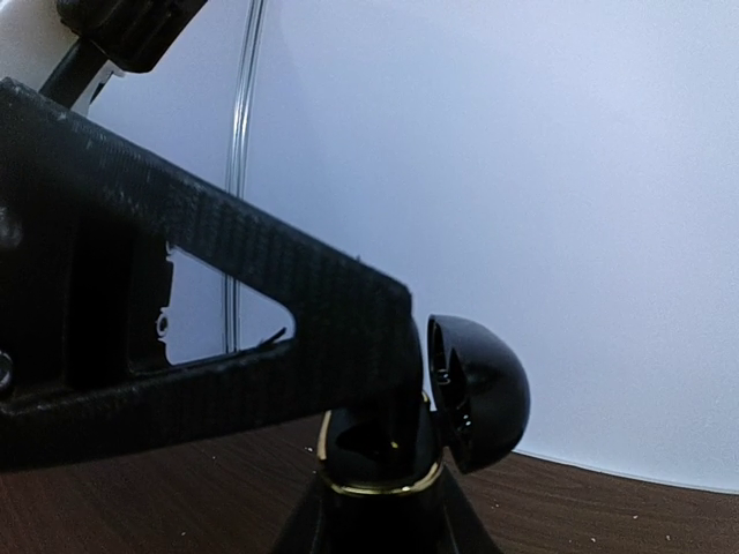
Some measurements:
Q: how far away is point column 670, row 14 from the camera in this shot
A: The camera is 38.9 centimetres from point column 670, row 14.
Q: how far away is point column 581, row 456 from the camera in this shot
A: About 53.0 centimetres.
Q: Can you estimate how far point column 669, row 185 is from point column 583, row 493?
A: Approximately 45.3 centimetres.
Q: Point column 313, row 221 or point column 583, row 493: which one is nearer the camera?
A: I'd say point column 583, row 493.
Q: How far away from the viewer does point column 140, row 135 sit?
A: It's roughly 62.4 centimetres from the lens.
